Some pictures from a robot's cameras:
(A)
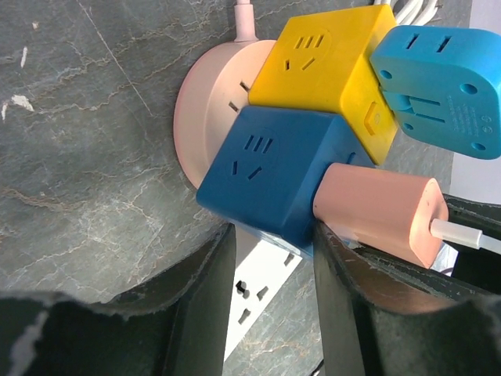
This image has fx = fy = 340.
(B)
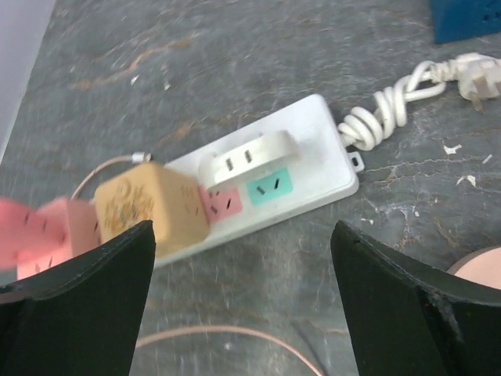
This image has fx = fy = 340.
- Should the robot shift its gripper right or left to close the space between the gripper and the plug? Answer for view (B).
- Right.
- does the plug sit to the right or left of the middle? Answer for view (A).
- Right.
